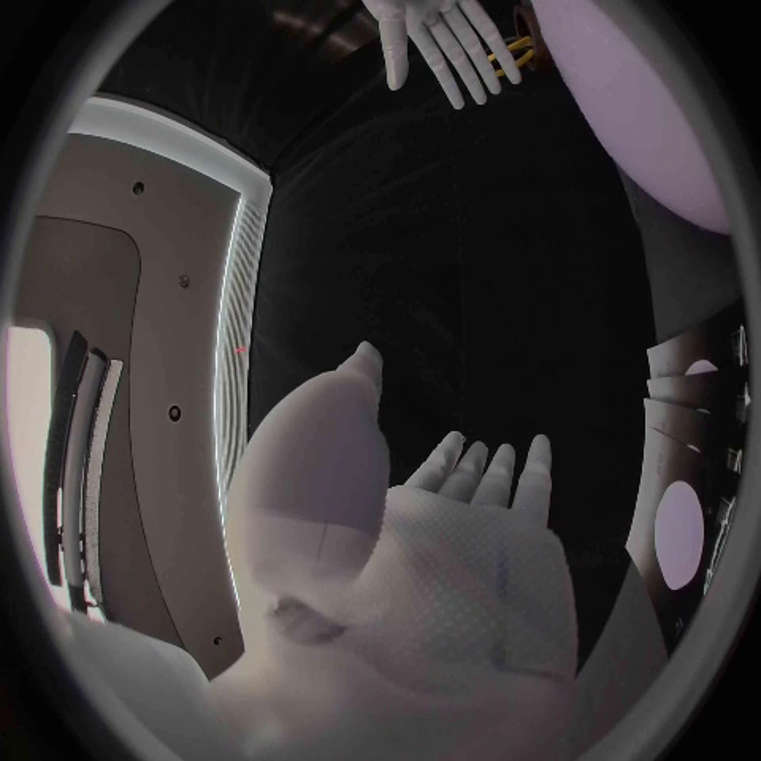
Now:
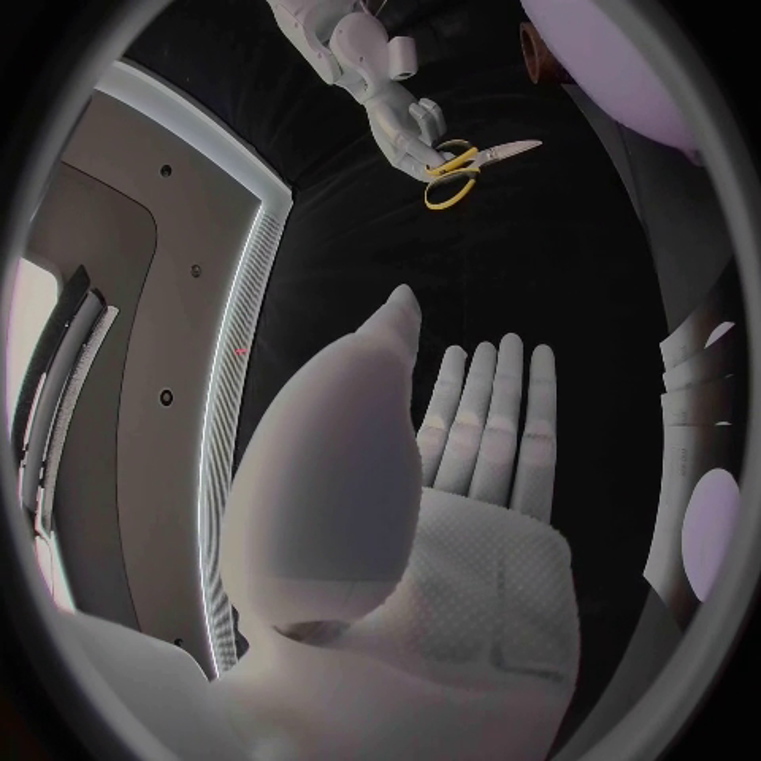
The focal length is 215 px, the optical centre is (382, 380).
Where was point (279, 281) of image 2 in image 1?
[269, 272]
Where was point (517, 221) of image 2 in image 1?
[508, 193]
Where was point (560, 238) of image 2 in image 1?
[552, 210]
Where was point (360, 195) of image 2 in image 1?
[343, 174]
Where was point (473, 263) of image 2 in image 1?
[465, 241]
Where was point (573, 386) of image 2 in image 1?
[566, 360]
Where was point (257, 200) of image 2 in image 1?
[236, 193]
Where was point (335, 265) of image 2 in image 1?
[325, 251]
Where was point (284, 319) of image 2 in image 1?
[280, 311]
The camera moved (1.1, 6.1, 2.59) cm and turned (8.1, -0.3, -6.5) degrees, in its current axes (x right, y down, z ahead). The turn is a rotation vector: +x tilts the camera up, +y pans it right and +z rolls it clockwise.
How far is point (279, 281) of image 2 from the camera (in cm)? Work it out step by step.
In image 1: (269, 272)
Lens distortion: too large to triangulate
Estimated depth ≈ 120.8 cm
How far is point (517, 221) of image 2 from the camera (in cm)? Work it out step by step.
In image 1: (508, 193)
Lens distortion: too large to triangulate
Estimated depth ≈ 51.1 cm
